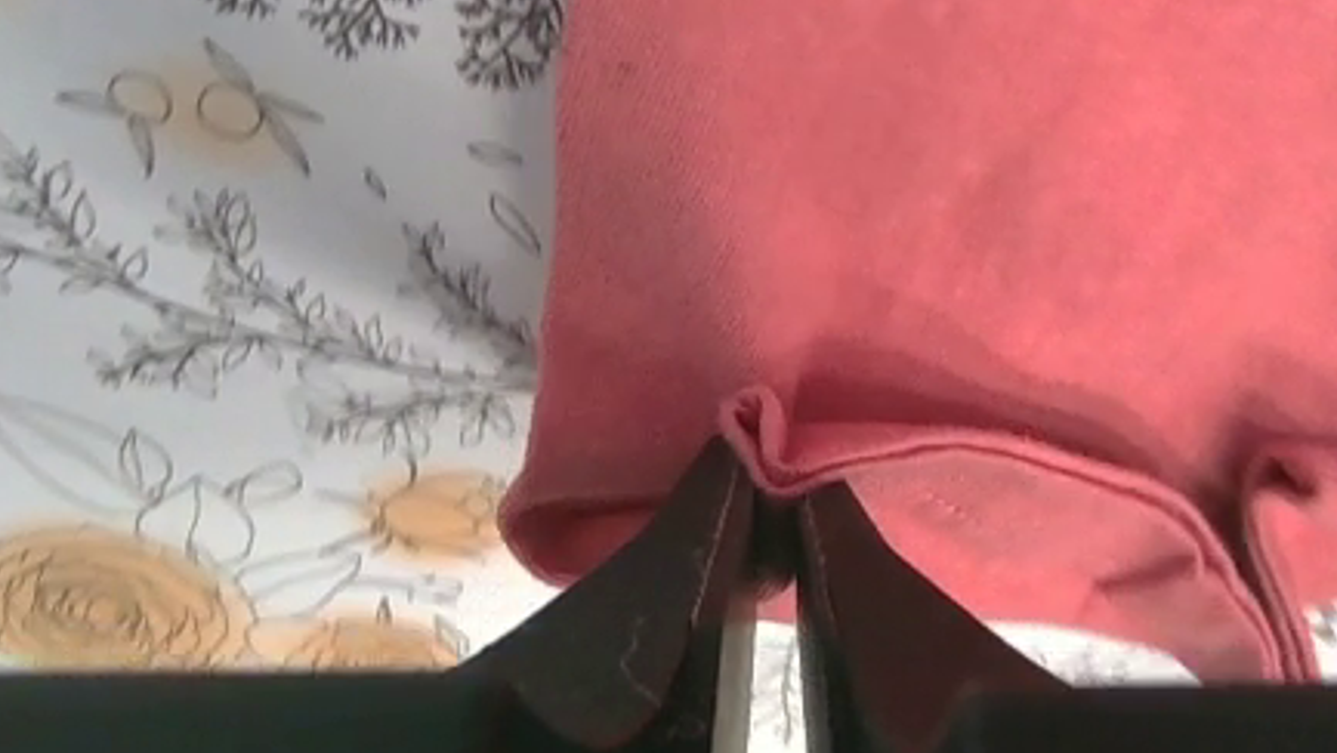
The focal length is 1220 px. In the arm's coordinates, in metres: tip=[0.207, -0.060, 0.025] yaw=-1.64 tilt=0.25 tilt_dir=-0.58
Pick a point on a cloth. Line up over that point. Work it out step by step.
Cloth: at (1177, 106)
Spot straight below the gripper: (767, 466)
Gap right in the picture: about 0.048 m
Gap up in the picture: about 0.040 m
Picture right, in the arm's axes = (cos(yaw), sin(yaw)) = (cos(-1.64), sin(-1.64)) = (-0.069, -0.998)
Picture up, in the arm's axes = (-sin(yaw), cos(yaw)) = (0.998, -0.069)
Move = gap right * picture right + gap up * picture up = 0.048 * (-0.069, -0.998) + 0.040 * (0.998, -0.069) = (0.037, -0.051) m
Target = tip + move = (0.207, -0.060) + (0.037, -0.051) = (0.244, -0.111) m
Length of the move = sqrt(0.037^2 + (-0.051)^2) = 0.063 m
Lined up before the move (within 0.02 m)? 0.063 >= 0.02, so no
